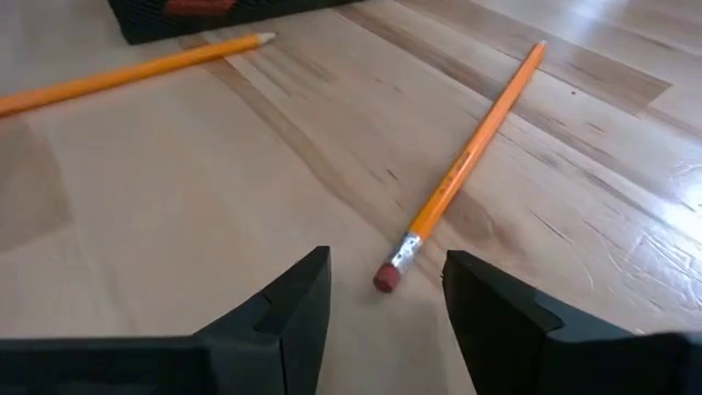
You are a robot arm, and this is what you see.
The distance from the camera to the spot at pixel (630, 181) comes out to 5.6 inches.
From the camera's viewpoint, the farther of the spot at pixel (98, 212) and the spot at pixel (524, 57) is the spot at pixel (524, 57).
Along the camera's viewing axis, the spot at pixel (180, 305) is 4.3 inches out.
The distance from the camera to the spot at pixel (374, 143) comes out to 6.2 inches.
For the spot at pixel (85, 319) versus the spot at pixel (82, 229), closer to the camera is the spot at pixel (85, 319).
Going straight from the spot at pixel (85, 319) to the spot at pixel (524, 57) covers 9.4 inches.
